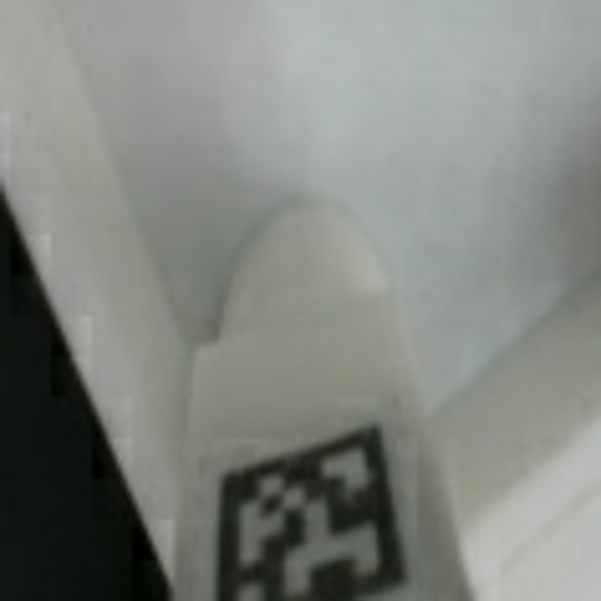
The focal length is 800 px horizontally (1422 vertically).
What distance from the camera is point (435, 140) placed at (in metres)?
0.145

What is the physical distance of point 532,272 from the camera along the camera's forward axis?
150 mm

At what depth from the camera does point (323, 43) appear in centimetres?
14.1

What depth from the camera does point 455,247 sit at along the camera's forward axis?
0.149 metres

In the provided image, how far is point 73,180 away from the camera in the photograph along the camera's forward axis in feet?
0.407

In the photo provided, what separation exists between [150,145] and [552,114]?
2.84 inches

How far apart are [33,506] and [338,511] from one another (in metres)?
0.086

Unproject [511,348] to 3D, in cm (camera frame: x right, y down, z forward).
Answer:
(4.1, 0.5, 15.2)

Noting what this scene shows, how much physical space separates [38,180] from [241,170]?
39 millimetres

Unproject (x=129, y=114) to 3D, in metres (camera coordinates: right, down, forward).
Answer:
(-0.030, -0.018, 0.143)

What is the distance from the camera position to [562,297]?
0.151m

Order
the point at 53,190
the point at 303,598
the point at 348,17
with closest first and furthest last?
1. the point at 303,598
2. the point at 53,190
3. the point at 348,17

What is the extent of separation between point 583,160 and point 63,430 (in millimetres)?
102

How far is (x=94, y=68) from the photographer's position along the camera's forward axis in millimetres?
141

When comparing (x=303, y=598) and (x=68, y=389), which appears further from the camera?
(x=68, y=389)

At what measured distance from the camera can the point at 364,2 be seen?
140 millimetres

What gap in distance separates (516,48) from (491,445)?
40 mm

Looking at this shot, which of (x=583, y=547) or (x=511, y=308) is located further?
(x=511, y=308)

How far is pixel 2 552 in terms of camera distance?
161 mm

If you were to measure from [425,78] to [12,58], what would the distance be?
2.67 inches

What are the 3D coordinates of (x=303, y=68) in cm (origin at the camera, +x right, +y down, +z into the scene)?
(0.0, -2.3, 14.2)

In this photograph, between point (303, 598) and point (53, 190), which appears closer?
point (303, 598)

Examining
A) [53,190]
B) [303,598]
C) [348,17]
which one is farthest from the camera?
[348,17]
